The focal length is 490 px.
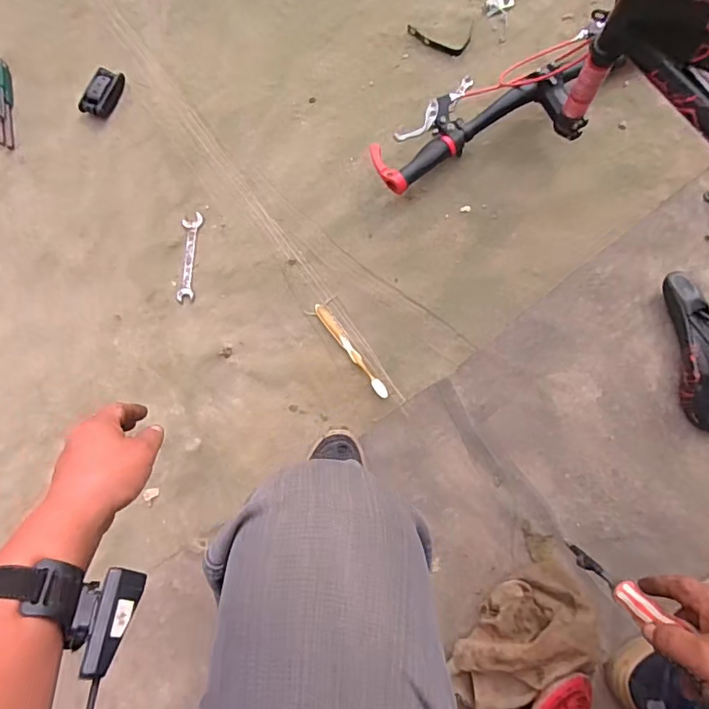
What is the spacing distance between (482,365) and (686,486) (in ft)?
1.095

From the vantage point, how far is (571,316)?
2.476ft

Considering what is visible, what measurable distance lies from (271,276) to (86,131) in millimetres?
406

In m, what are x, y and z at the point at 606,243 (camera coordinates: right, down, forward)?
(0.400, -0.176, 0.780)

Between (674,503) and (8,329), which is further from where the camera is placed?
(8,329)

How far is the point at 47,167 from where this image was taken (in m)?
0.820

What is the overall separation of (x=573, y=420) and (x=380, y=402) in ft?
0.922

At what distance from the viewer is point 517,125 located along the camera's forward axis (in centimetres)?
80.7

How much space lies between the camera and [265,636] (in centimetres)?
25.2

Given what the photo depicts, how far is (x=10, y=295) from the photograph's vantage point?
79.2 centimetres

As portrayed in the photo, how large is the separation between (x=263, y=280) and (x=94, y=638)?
0.542 m

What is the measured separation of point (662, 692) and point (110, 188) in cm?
104.8

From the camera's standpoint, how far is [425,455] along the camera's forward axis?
72.3cm

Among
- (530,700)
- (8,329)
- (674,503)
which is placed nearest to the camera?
(530,700)

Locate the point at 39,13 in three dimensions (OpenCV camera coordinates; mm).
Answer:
(-550, -596, 859)

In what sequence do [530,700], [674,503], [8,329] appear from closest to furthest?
[530,700] < [674,503] < [8,329]

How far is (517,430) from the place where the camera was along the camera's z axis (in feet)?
2.376

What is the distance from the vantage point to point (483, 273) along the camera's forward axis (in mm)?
772

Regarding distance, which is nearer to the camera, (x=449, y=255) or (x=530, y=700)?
(x=530, y=700)

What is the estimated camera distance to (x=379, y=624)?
0.814 ft

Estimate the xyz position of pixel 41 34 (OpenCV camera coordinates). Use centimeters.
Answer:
(-54.4, -55.7, 85.5)

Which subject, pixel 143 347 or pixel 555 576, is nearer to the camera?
pixel 555 576

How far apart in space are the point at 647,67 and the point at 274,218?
1.748 feet
